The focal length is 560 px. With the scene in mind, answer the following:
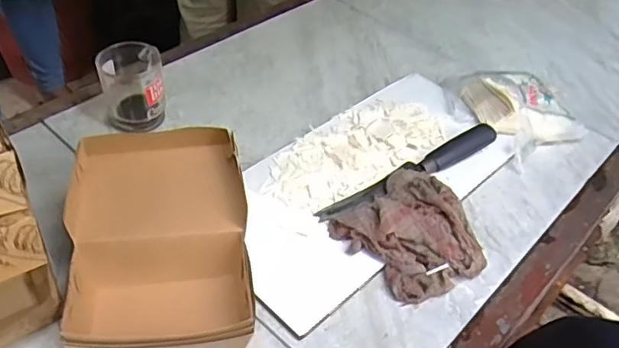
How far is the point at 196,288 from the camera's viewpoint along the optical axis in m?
0.489

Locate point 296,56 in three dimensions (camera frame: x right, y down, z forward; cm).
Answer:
(-1.8, -16.4, 79.1)

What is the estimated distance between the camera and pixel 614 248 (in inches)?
53.25

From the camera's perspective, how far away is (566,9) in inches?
37.15

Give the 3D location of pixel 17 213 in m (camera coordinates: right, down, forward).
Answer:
(-0.181, 0.024, 0.349)

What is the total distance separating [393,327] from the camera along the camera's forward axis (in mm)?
495

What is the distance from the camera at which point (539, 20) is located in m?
0.911

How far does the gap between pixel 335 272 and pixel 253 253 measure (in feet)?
0.258

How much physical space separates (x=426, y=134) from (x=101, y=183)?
0.365 m

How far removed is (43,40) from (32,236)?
1188 millimetres

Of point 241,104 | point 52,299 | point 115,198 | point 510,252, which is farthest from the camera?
point 241,104

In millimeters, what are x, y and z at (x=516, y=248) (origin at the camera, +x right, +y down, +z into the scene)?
(209, 75, 569)

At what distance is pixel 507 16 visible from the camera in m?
0.908

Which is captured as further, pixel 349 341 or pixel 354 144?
pixel 354 144

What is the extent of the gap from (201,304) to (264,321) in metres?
0.057

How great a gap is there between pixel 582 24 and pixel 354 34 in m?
0.376

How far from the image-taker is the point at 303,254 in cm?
53.6

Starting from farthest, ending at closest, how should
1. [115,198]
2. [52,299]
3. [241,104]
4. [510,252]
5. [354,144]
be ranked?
1. [241,104]
2. [354,144]
3. [510,252]
4. [115,198]
5. [52,299]

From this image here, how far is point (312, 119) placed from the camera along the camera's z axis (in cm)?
68.9

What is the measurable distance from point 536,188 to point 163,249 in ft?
1.359

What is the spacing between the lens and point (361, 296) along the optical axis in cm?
51.6

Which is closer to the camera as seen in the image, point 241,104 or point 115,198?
point 115,198

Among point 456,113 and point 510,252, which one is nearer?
point 510,252
